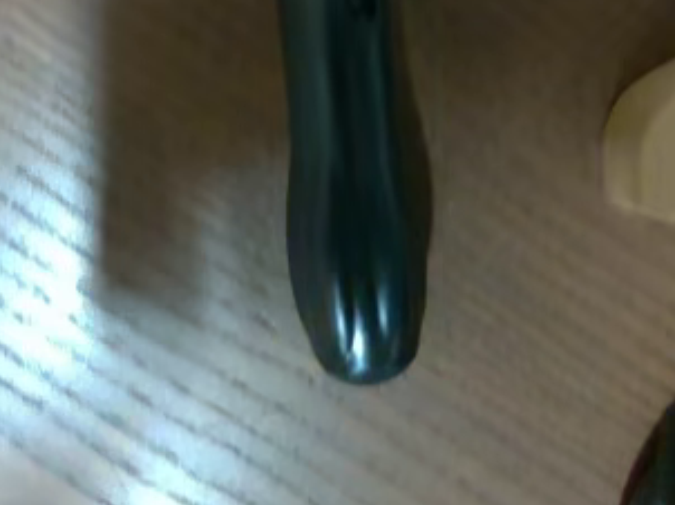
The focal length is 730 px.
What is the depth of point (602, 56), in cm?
13.1
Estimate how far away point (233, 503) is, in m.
0.149
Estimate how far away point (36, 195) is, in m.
0.133
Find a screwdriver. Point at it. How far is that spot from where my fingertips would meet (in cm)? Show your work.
Where the fingertips would meet: pixel (306, 433), depth: about 9.5 cm
Screwdriver: pixel (356, 222), depth: about 11.8 cm
Forward = object depth - fingertip depth = 11.8 - 9.5 = 2.3 cm
Right of the fingertips: about 0.8 cm
Down from the fingertips: about -2.6 cm
Distance = sqrt(forward^2 + right^2 + down^2) = sqrt(2.3^2 + 0.8^2 + (-2.6)^2) = 3.6 cm
